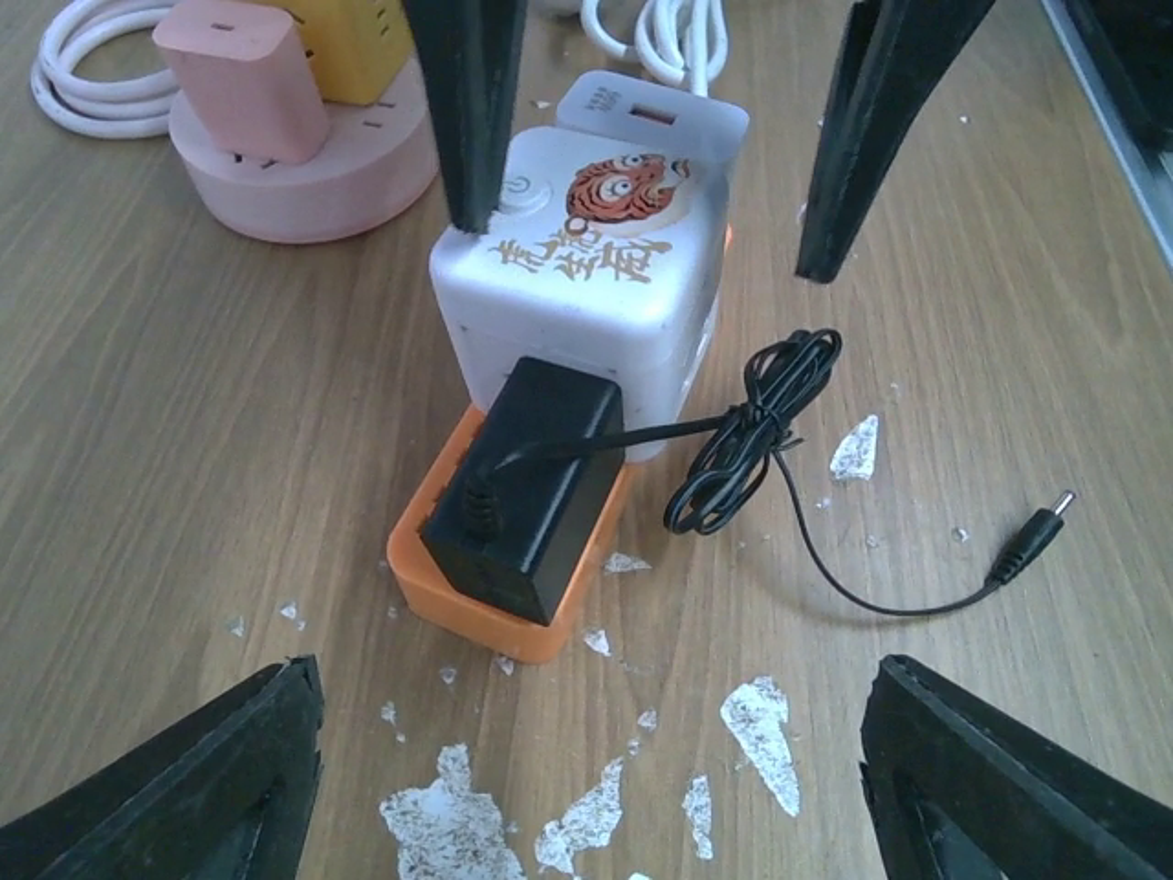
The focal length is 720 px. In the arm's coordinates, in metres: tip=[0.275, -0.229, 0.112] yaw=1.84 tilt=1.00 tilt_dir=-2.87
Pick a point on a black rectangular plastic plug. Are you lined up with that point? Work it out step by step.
Black rectangular plastic plug: at (532, 486)
Where the gripper would land if lowered vertically: (588, 794)
Error right in the picture ≈ -0.011 m
Error up in the picture ≈ 0.050 m
Picture right, in the arm's axes = (cos(yaw), sin(yaw)) = (cos(1.84), sin(1.84)) = (-0.266, 0.964)
Picture up, in the arm's axes = (-sin(yaw), cos(yaw)) = (-0.964, -0.266)
Move = error right × picture right + error up × picture up = -0.011 × (-0.266, 0.964) + 0.050 × (-0.964, -0.266) = (-0.045, -0.024) m
Goal = tip + move = (0.275, -0.229) + (-0.045, -0.024) = (0.230, -0.253) m
Length of the move = √((-0.045)² + (-0.024)²) = 0.051 m
Lined up (within 0.02 m)? 0.051 ≥ 0.02, so no
